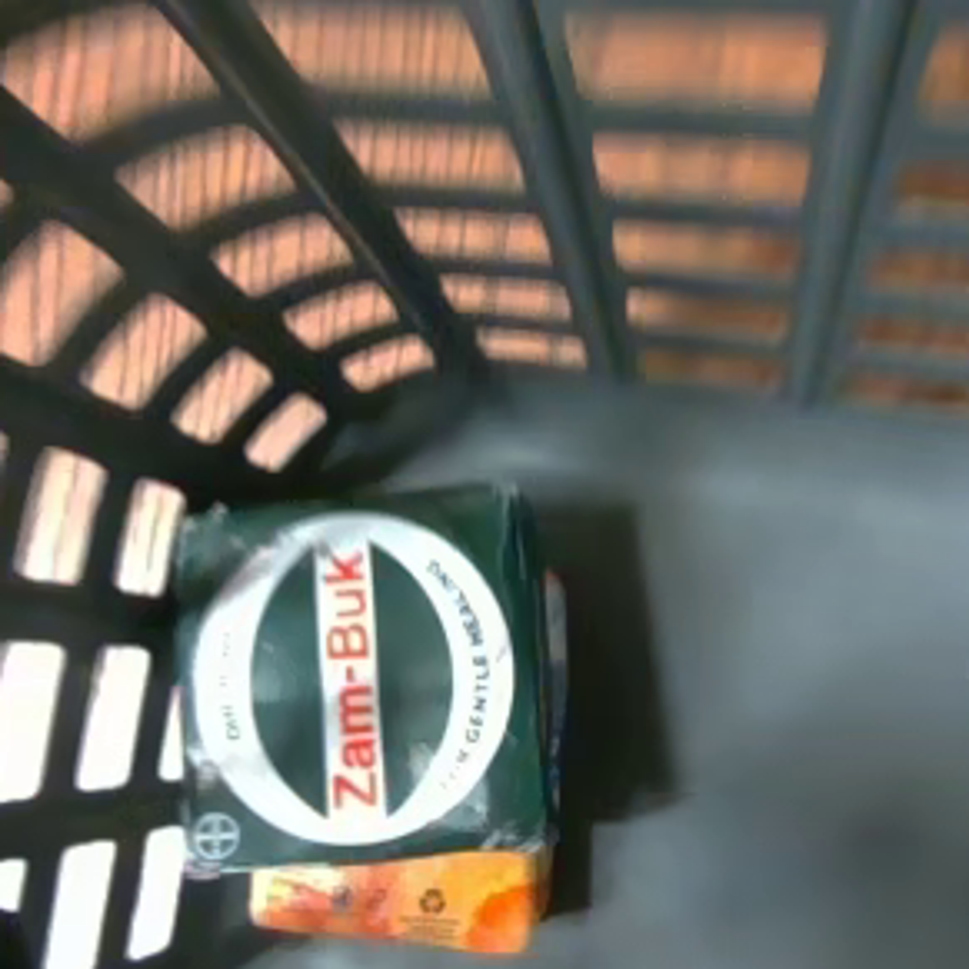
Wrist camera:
The real width of the green packet is roughly 6.4 cm.
